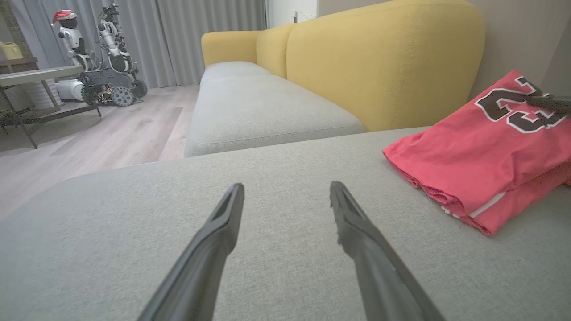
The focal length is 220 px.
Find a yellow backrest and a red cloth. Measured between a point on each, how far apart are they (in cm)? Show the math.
Yellow backrest: pixel (385, 56), depth ≈ 63.0 cm
Red cloth: pixel (486, 161), depth ≈ 26.5 cm
Offset in the image plane ≈ 32.6 cm
Depth offset = 63.0 - 26.5 = 36.5 cm
Total distance = √(offset in the image plane² + depth offset²) = √(32.6² + 36.5²) = 48.9 cm
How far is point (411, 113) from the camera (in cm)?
65.4
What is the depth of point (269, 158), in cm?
39.8
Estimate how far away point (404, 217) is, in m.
0.253
